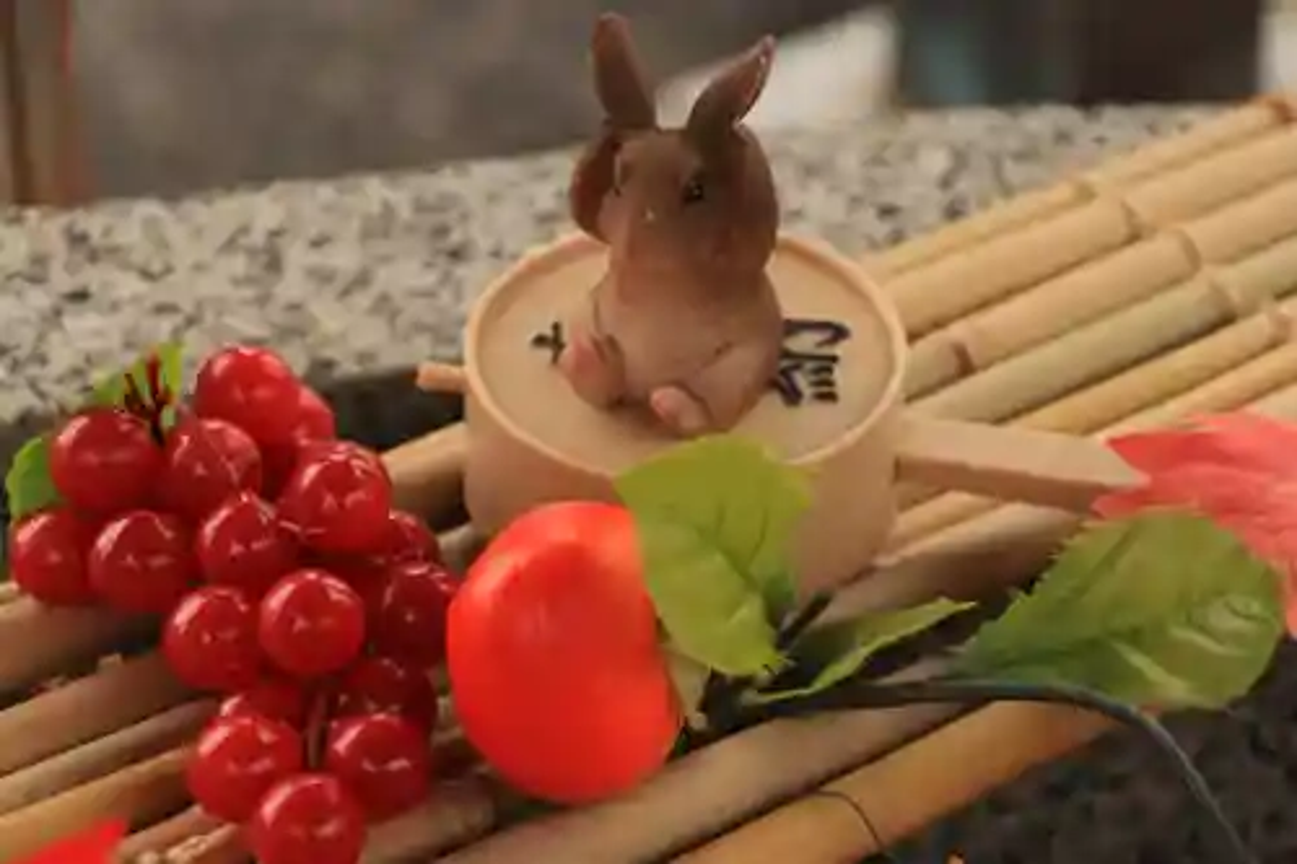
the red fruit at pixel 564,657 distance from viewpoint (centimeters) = 51.5
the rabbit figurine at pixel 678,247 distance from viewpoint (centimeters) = 54.1
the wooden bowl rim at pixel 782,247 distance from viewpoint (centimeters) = 59.5
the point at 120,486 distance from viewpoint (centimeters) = 54.3
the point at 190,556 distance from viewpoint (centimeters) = 54.1
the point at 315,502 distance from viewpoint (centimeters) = 53.5
